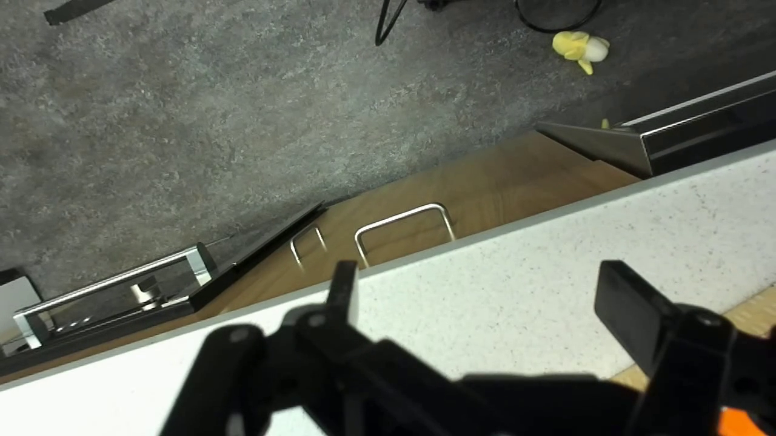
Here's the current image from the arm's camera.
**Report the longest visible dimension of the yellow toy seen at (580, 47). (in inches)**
4.6

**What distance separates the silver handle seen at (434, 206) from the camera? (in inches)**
18.5

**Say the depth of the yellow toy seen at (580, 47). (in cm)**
104.3

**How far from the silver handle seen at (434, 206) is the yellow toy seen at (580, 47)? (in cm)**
80.1

